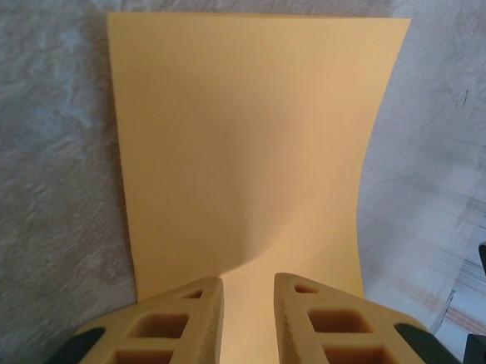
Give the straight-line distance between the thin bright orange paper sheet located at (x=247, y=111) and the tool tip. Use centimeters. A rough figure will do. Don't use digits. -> Five centimetres
